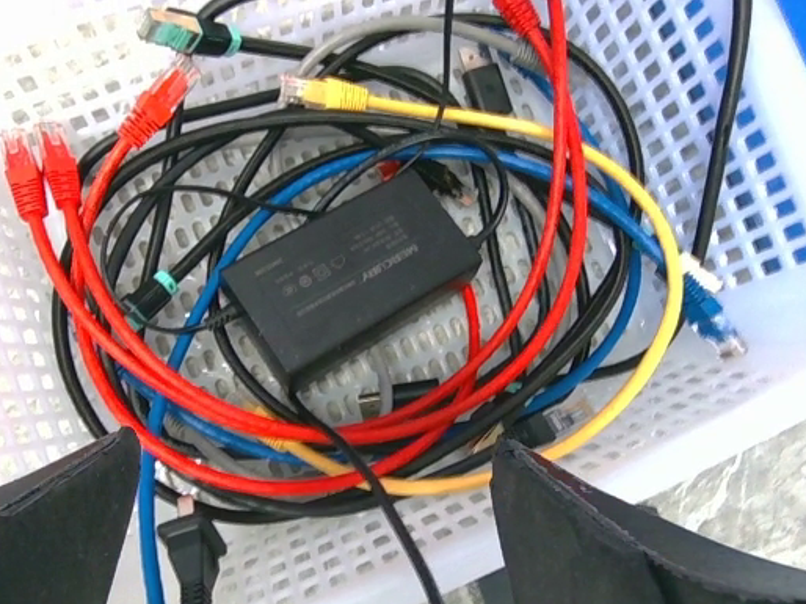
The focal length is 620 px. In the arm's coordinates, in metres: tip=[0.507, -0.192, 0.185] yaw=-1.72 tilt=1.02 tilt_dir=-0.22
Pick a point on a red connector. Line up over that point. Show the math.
Red connector: pixel (154, 107)
Going straight down, the gripper lands at: (297, 455)
Gap right in the image ≈ -0.063 m
Gap up in the image ≈ 0.143 m
Image right, in the arm's axes = (cos(yaw), sin(yaw)) = (cos(-1.72), sin(-1.72)) = (-0.149, -0.989)
Image up, in the arm's axes = (-sin(yaw), cos(yaw)) = (0.989, -0.149)
Move = gap right * image right + gap up * image up = -0.063 * (-0.149, -0.989) + 0.143 * (0.989, -0.149) = (0.151, 0.041) m
Target = tip + move = (0.507, -0.192) + (0.151, 0.041) = (0.658, -0.151) m
Distance to move = sqrt(0.151^2 + 0.041^2) = 0.156 m
Lined up before moving (within 0.02 m)? 0.156 >= 0.02, so no
